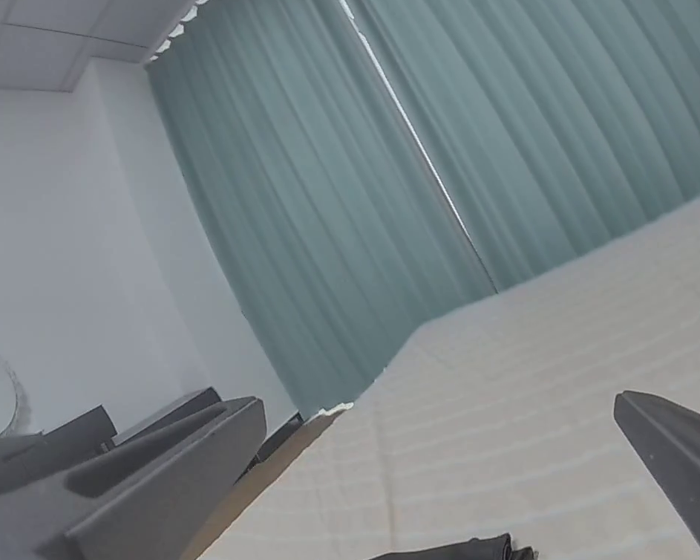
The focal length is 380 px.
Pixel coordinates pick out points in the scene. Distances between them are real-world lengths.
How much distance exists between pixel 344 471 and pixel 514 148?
144.6cm

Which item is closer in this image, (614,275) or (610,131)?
(614,275)

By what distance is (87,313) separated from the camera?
2.195 metres

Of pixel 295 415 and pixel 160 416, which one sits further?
pixel 295 415

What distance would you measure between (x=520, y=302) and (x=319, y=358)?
154.2 cm

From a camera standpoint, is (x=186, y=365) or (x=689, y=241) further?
(x=186, y=365)

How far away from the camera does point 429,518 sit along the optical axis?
1.705 ft

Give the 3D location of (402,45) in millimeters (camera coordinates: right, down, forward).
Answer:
(223, -1132, 1642)

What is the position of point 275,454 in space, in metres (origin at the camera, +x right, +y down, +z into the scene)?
(-0.473, 1.062, 2.330)

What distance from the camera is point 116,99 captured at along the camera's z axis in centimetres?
236.0

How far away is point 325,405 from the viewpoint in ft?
8.528

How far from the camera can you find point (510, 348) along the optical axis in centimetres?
92.2

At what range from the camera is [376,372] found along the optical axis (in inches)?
90.28

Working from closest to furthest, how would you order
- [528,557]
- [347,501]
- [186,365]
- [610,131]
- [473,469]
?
[528,557] → [473,469] → [347,501] → [610,131] → [186,365]

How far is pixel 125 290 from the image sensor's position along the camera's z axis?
2.432 meters

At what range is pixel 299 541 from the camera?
0.620 meters

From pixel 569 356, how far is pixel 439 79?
4.680 feet

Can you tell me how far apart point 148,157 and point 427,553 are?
9.033ft

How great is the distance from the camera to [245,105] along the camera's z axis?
2.228 m

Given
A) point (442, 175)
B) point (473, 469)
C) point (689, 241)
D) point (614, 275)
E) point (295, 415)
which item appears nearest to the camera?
point (473, 469)

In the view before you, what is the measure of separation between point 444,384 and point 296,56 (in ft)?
6.208

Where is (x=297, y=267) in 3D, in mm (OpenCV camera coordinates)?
(-318, -69, 2348)

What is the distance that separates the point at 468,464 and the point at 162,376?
91.05 inches
